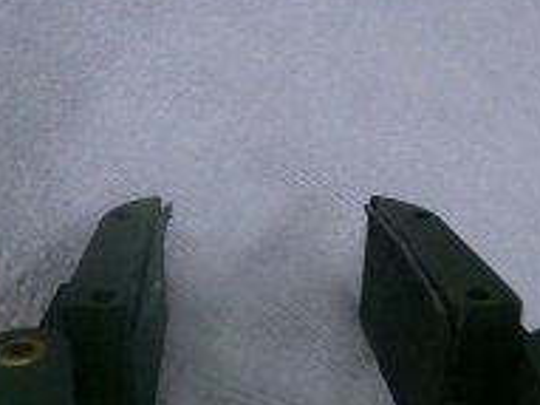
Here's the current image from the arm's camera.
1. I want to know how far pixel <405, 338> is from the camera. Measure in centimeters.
Estimated at 8.2 cm.
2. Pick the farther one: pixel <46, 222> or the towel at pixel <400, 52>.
The towel at pixel <400, 52>, I'd say.
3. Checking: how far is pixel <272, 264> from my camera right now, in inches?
Its depth is about 3.9 in.
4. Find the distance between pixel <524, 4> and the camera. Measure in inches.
Somewhere near 7.3 in.
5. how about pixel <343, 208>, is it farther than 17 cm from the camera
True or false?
False.
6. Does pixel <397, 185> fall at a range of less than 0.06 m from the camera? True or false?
False.
